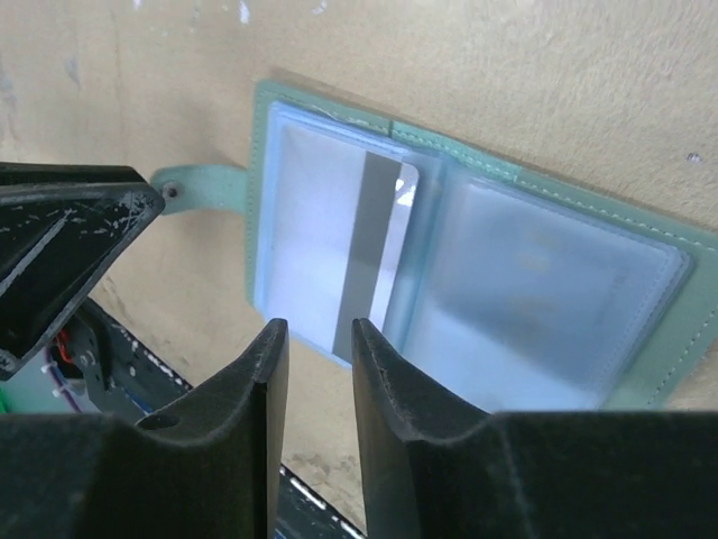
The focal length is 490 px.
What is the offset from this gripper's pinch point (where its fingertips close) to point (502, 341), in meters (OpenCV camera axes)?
(0.057, 0.005, 0.008)

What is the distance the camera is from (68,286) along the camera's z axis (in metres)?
0.18

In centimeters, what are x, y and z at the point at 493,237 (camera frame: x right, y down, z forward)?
(4.0, -0.9, 14.9)

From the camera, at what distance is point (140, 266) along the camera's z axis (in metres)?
0.30

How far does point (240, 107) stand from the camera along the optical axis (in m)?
0.20

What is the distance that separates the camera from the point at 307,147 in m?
0.17

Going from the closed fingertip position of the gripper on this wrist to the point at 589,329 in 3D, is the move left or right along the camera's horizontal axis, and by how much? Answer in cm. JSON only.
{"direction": "right", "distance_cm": 7.7}

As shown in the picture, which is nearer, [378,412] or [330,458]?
[378,412]

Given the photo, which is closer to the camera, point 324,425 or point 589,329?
point 589,329

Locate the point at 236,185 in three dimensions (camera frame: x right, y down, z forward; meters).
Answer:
(-0.055, -0.037, 0.213)

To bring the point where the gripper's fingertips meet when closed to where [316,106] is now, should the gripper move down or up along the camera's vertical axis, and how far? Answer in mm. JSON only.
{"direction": "up", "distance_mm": 77}

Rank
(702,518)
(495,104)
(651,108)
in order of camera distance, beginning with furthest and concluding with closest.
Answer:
(495,104)
(651,108)
(702,518)

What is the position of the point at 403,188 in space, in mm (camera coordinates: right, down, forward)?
(14, -26, 157)

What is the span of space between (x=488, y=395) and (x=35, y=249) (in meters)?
0.17

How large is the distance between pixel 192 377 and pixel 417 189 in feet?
0.75

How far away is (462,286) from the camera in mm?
158

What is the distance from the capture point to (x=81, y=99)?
0.902ft

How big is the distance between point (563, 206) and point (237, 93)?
13.3 cm

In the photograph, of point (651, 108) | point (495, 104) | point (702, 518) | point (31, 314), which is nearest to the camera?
point (702, 518)

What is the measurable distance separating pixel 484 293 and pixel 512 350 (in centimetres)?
2.0

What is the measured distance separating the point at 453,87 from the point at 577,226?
5.3cm

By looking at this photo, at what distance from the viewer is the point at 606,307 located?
5.42 inches

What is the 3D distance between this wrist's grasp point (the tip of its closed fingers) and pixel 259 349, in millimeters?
37

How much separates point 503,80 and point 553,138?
0.02 meters

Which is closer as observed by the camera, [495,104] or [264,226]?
[495,104]

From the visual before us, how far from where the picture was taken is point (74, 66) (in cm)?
26.7

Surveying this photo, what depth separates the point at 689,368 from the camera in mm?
134
